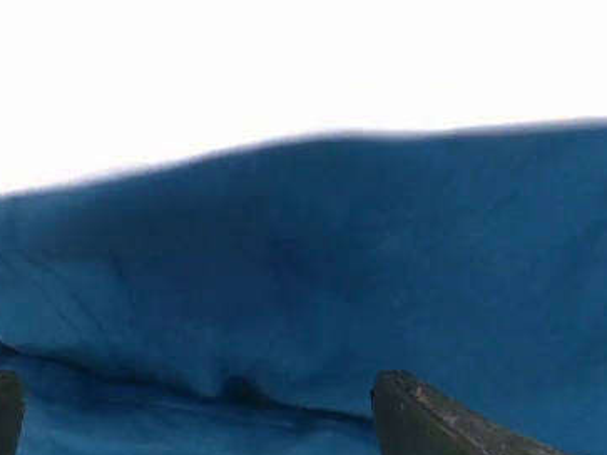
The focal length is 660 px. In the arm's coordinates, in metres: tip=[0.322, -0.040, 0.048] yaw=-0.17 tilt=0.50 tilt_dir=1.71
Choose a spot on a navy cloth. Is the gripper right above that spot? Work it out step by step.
Navy cloth: pixel (199, 318)
Spot straight below the gripper: (213, 337)
Error right in the picture ≈ -0.004 m
Error up in the picture ≈ 0.005 m
Picture right, in the arm's axes = (cos(yaw), sin(yaw)) = (cos(-0.17), sin(-0.17)) = (0.986, -0.169)
Picture up, in the arm's axes = (-sin(yaw), cos(yaw)) = (0.169, 0.986)
Move = error right × picture right + error up × picture up = -0.004 × (0.986, -0.169) + 0.005 × (0.169, 0.986) = (-0.003, 0.006) m
Goal = tip + move = (0.322, -0.040) + (-0.003, 0.006) = (0.319, -0.034) m
Length of the move = √((-0.003)² + 0.006²) = 0.007 m
Lined up (within 0.02 m)? 0.007 < 0.02, so yes
